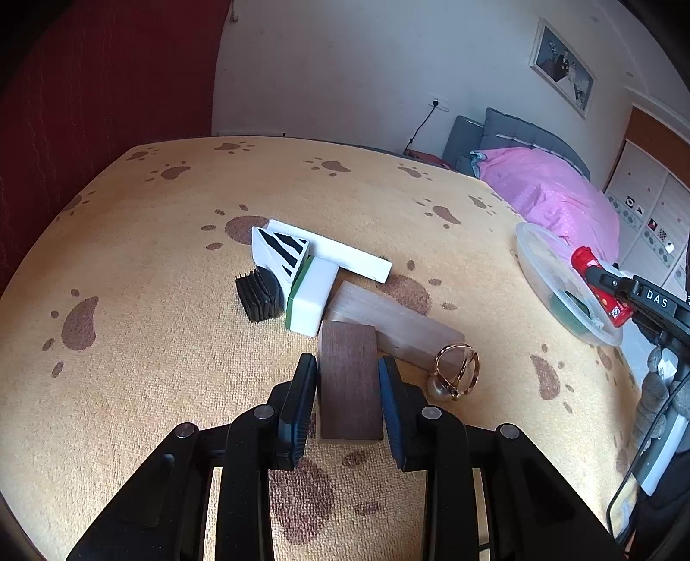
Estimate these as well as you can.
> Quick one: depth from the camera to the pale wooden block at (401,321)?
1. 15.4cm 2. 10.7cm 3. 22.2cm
1. 15.4cm
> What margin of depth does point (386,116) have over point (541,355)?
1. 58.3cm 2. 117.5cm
2. 117.5cm
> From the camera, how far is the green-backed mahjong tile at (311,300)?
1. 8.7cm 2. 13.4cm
2. 13.4cm
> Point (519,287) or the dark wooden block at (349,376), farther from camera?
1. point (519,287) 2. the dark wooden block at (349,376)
1. point (519,287)
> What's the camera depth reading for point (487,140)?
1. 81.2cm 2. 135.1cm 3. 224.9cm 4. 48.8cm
2. 135.1cm
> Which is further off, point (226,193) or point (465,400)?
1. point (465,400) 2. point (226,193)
2. point (226,193)
